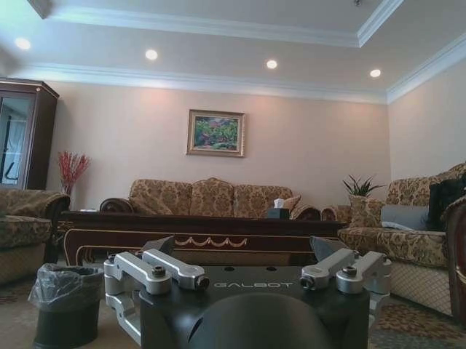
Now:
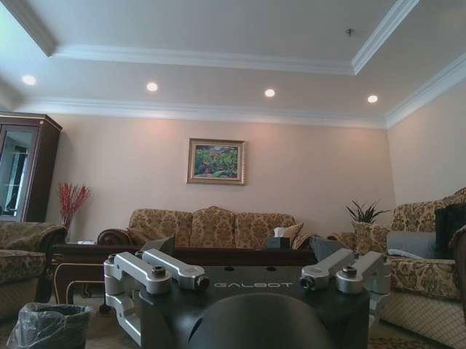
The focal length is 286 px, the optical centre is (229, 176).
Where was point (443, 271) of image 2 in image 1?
[434, 242]
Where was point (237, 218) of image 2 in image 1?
[236, 190]
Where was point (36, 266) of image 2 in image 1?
[44, 232]
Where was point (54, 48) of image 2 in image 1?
[49, 9]
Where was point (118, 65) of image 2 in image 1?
[116, 31]
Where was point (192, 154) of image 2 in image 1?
[192, 125]
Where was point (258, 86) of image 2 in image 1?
[260, 57]
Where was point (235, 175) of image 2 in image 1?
[235, 147]
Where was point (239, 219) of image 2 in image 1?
[238, 190]
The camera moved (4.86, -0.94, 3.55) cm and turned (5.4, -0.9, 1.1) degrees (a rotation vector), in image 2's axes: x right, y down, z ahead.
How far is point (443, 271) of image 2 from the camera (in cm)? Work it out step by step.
Same point in image 1: (434, 242)
Lens distortion: small
With the camera's turn undone = (434, 242) rotated by (-5.4, 0.9, -1.1) degrees = (448, 268)
Shift in x = 448 - 443 = 5 px, too small to triangulate
Depth ≈ 143.9 cm
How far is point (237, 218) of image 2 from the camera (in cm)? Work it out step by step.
Same point in image 1: (236, 190)
Lens distortion: small
With the camera's turn undone = (236, 190) rotated by (-5.4, 0.9, -1.1) degrees = (241, 217)
Shift in x = 241 - 237 = 4 px, too small to triangulate
Depth ≈ 355.5 cm
